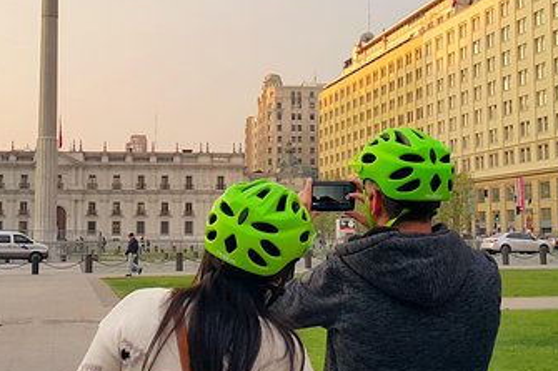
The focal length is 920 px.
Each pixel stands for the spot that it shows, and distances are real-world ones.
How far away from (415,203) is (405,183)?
8 centimetres

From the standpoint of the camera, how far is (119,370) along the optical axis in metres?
2.88

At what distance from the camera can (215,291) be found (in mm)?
2923

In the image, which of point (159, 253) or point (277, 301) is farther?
point (159, 253)

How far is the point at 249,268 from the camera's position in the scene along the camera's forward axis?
294 cm

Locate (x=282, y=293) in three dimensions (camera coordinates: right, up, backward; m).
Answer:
(0.01, -0.36, -3.11)

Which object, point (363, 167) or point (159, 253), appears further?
point (159, 253)

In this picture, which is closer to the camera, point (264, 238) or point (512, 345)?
point (264, 238)

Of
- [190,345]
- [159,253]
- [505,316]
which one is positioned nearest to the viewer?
[190,345]

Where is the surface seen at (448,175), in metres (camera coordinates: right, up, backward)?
(0.59, 0.04, -3.30)

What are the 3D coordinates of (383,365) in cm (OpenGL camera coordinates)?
(34, -58, -308)

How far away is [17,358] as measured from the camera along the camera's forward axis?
542 inches

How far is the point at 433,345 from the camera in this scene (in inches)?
122

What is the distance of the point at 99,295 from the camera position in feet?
85.6

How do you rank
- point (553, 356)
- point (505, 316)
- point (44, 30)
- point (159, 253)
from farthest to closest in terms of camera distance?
1. point (159, 253)
2. point (44, 30)
3. point (505, 316)
4. point (553, 356)

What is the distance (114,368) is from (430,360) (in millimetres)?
1022

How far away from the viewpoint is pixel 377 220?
132 inches

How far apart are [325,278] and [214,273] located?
0.40m

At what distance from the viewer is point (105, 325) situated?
291 centimetres

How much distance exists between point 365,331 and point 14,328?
16.0 m

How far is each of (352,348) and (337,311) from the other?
129mm

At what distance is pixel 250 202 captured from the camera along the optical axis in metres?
3.03

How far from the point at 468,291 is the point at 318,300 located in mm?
496
